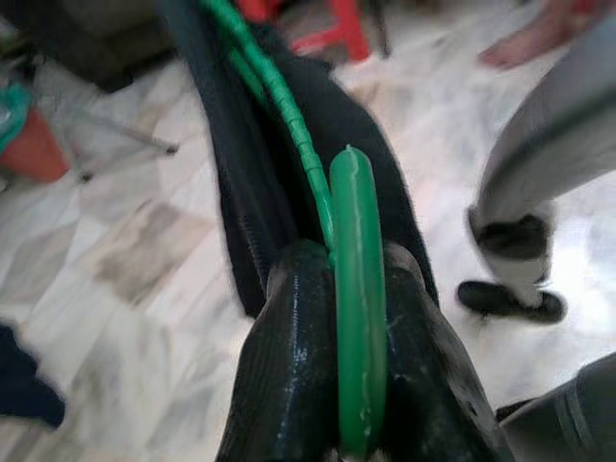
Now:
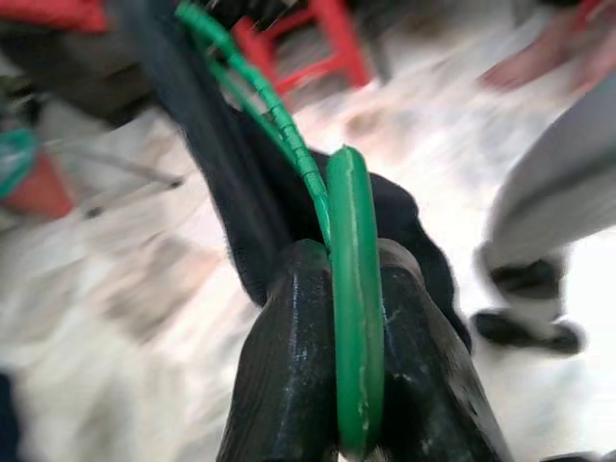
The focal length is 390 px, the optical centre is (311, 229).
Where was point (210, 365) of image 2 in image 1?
[200, 327]
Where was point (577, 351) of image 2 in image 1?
[557, 321]
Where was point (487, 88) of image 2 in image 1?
[485, 66]
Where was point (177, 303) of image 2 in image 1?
[168, 267]
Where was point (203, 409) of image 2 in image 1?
[192, 369]
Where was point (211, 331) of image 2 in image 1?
[202, 295]
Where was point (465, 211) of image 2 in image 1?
[457, 185]
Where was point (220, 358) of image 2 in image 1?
[210, 320]
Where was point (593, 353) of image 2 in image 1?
[572, 323]
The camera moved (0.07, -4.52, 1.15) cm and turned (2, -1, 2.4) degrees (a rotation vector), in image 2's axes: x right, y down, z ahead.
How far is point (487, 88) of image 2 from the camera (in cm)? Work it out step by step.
In image 1: (485, 66)
Lens distortion: small
With the camera's turn undone = (485, 66) rotated by (-2, 1, -2.4) degrees = (484, 73)
Disparity in y = 73 - 88 = -15 px
Pixels from centre = 73 - 229 = -156 px
Depth = (focal length * move down - pixels from centre * move ahead) / disparity = (390 * (-4.52) - (-156) * 1.15) / (-15) = (-1762.8 - (-179.4)) / (-15) = -1583.4 / (-15) = 105.6 cm
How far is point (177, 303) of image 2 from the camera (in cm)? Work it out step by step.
In image 1: (168, 267)
Lens distortion: small
With the camera's turn undone = (168, 267) rotated by (-2, 1, -2.4) degrees = (177, 286)
Disparity in y = 286 - 303 = -17 px
Pixels from centre = 286 - 229 = 57 px
Depth = (focal length * move down - pixels from centre * move ahead) / disparity = (390 * (-4.52) - 57 * 1.15) / (-17) = (-1762.8 - 65.55) / (-17) = -1828.35 / (-17) = 107.5 cm
